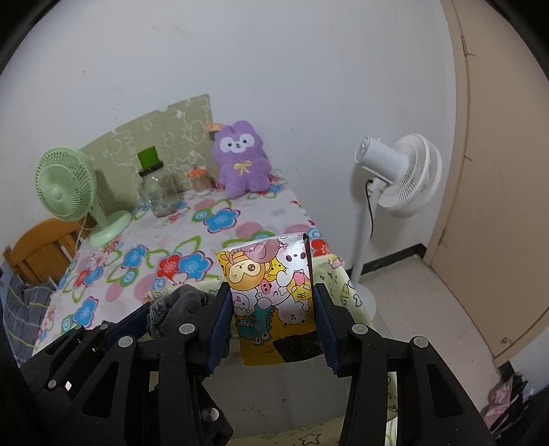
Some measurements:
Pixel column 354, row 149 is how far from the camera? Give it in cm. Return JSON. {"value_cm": 67.1}
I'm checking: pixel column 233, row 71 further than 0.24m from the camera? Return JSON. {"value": true}
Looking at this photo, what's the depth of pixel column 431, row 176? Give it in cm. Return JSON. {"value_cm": 43.7}
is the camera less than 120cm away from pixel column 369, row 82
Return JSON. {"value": true}
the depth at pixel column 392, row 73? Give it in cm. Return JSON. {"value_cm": 50.3}
